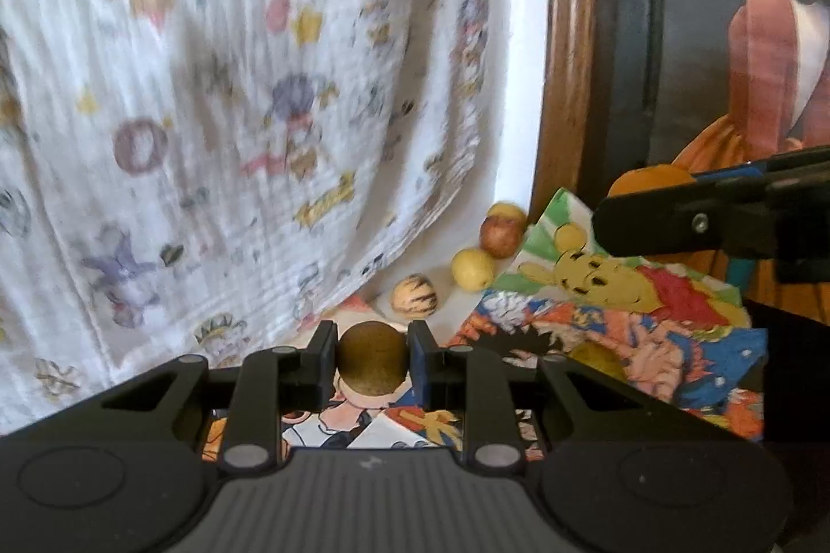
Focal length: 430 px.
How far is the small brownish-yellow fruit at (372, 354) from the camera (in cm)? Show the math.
Real span ~ 2.6 cm
Endpoints: (372, 320), (372, 396)
Span in the image = 396 - 320 = 76 px
Distance from the camera = focal length * real span / span in the image = 430 * 2.6 / 76 = 14.7 cm
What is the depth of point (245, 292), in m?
0.331
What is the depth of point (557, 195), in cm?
65.0
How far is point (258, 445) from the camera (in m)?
0.062
